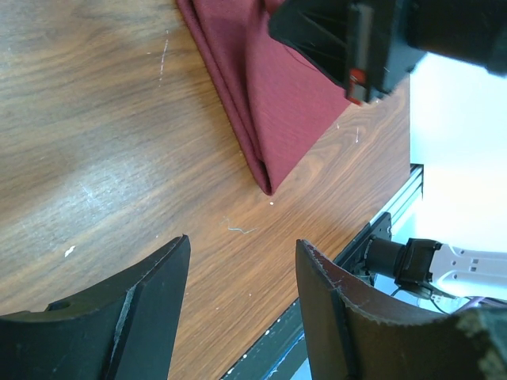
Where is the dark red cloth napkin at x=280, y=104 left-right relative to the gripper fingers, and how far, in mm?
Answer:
Right: 34 mm
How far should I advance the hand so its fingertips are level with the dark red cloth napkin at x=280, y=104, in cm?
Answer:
Approx. 22 cm
